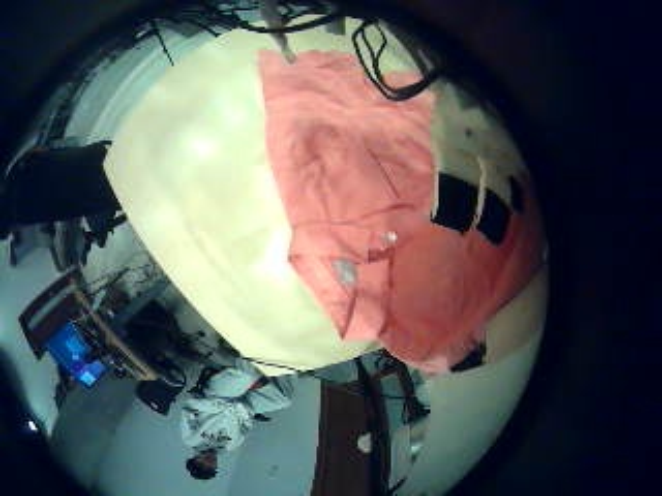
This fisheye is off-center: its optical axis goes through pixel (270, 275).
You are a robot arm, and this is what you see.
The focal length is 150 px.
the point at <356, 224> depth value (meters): 0.191
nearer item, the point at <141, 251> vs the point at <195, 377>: point at <141, 251>
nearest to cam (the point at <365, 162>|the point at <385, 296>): point at <365, 162>
